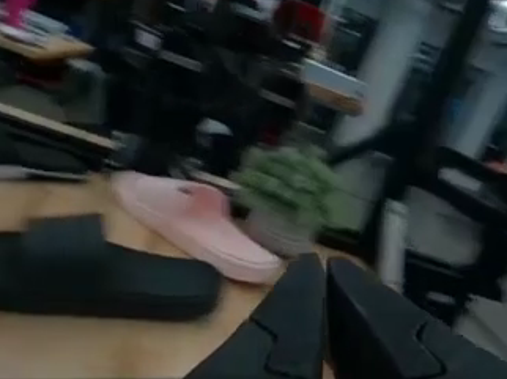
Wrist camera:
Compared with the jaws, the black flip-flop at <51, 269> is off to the left.
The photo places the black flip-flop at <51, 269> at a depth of 39 cm.
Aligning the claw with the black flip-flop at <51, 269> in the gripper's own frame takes 19 cm left and 13 cm down.
